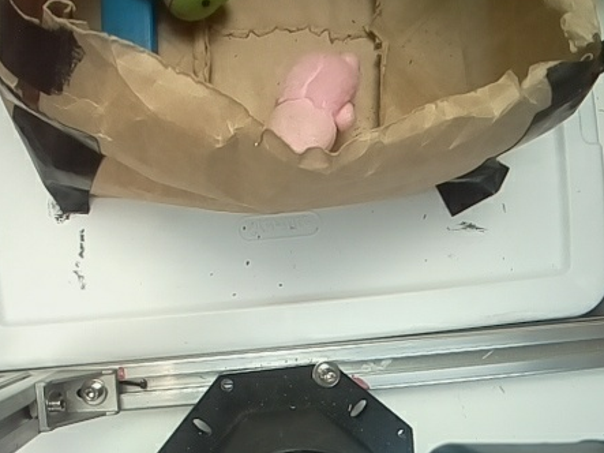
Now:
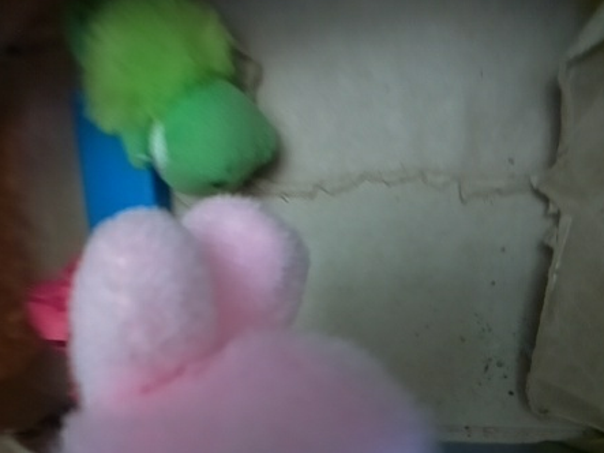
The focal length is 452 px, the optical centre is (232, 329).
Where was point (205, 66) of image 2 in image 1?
out of view
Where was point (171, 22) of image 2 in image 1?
out of view
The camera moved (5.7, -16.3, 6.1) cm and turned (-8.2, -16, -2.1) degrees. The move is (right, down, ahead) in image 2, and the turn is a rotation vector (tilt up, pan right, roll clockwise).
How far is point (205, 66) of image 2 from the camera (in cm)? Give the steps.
Same point in image 1: out of view, so can't triangulate
Depth by eye ≈ 13.3 cm
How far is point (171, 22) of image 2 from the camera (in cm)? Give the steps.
Same point in image 1: out of view, so can't triangulate
Depth by eye ≈ 12.9 cm
